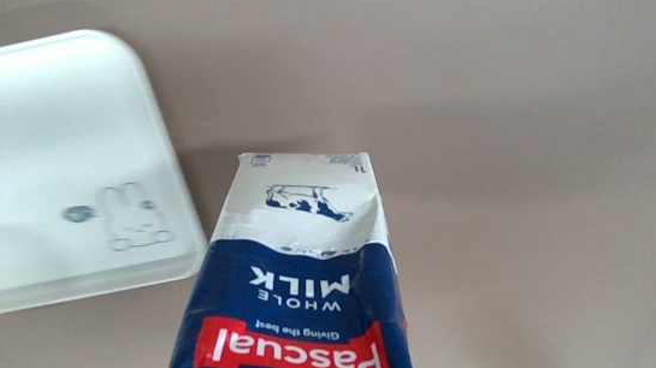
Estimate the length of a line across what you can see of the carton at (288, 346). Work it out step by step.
Actual size ~ 6.6 cm
Opposite edges: (175, 346), (407, 346)
Size in pixels = 407 - 175 = 232 px
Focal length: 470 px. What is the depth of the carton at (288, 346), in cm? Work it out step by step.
Distance = focal length * actual size / size in pixels = 470 * 6.6 / 232 = 13.4 cm
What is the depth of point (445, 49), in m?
0.36
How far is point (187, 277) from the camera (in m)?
0.46
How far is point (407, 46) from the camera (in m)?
0.36
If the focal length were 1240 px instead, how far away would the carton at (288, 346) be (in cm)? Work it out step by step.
Distance = focal length * actual size / size in pixels = 1240 * 6.6 / 232 = 35.3 cm
